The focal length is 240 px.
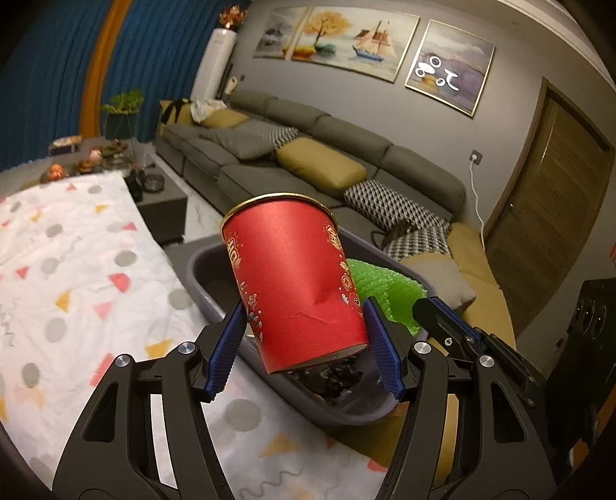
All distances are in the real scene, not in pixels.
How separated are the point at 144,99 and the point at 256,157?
2.11 m

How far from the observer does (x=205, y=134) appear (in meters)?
1.74

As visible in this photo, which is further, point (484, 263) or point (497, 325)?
point (484, 263)

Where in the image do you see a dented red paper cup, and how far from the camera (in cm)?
(294, 280), 9.7 cm

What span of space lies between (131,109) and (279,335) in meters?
1.38

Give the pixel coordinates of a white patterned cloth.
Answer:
(77, 269)

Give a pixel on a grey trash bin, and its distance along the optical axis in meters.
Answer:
(200,265), 0.224 meters

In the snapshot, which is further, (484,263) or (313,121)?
(313,121)

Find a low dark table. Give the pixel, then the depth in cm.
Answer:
(161, 196), 81.3 cm

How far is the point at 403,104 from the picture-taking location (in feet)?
5.01

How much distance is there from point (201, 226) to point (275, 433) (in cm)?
145.8

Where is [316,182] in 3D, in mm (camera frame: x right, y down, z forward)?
(73, -426, 1553)

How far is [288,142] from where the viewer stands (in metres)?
1.74

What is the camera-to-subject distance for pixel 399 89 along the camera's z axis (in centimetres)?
150.1

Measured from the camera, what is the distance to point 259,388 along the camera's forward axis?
0.18 meters

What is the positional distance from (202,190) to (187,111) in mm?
1252

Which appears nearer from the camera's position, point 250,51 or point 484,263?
point 484,263

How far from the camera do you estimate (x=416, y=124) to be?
1.52 metres

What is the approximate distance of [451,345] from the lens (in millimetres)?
112

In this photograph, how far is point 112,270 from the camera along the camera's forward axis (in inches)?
8.29

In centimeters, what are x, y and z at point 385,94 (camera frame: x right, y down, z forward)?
(67.1, -126.3, 158.0)
